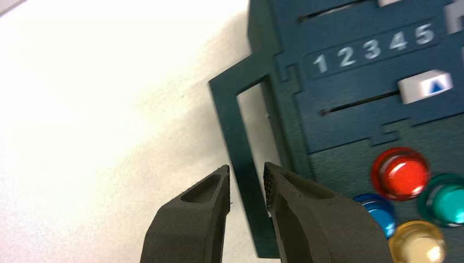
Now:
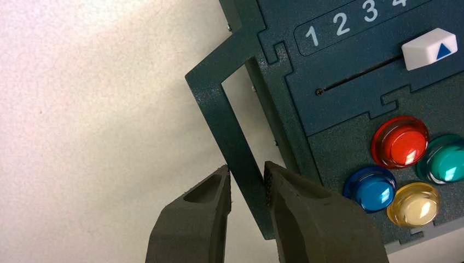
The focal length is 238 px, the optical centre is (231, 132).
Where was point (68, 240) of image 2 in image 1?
out of view
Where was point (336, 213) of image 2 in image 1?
on the gripper
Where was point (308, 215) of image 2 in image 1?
on the gripper
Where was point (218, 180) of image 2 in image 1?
on the gripper
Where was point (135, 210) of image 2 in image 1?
out of view
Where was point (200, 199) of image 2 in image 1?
on the gripper
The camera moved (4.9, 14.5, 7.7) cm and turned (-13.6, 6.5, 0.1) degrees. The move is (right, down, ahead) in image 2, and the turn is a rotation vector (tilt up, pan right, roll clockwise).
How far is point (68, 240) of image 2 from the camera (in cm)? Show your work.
Same point in image 1: out of view, so can't triangulate
Estimated depth ≈ 24.7 cm
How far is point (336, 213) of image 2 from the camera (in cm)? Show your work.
Same point in image 1: it moves with the camera, so can't triangulate
Estimated depth ≈ 7.6 cm
